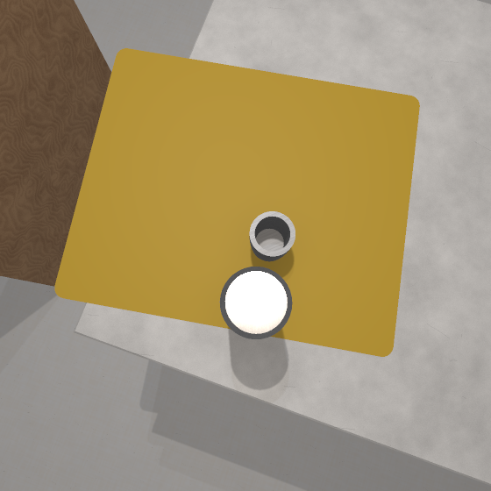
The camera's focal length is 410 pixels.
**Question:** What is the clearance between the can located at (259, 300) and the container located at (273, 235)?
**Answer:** 2.3 cm.

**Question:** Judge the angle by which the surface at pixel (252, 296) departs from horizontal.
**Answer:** 0 degrees.

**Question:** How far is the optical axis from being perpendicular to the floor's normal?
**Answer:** 79 degrees.

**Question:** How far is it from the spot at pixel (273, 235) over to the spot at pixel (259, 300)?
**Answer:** 14.9 cm.

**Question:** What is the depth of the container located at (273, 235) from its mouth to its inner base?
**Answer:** 4.4 cm.

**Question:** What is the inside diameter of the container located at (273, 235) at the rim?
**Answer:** 3.4 cm.

